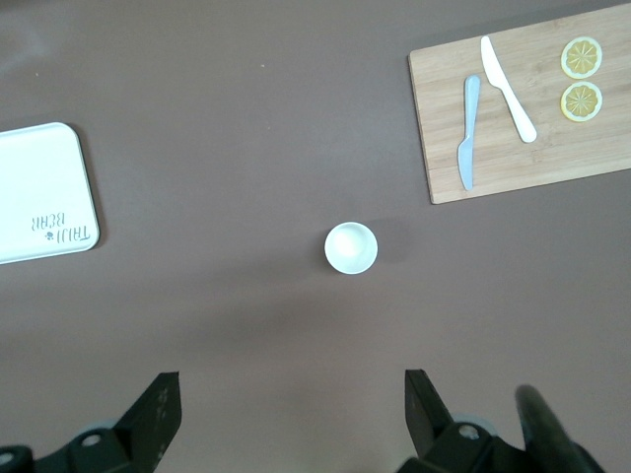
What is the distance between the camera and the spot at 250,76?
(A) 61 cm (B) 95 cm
A
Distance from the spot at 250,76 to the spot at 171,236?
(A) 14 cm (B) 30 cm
B
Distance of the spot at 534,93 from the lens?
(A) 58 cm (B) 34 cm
A
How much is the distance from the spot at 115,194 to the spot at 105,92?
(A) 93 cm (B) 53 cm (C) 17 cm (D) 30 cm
C
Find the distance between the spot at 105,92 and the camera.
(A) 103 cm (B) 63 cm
B
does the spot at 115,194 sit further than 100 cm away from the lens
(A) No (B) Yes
A
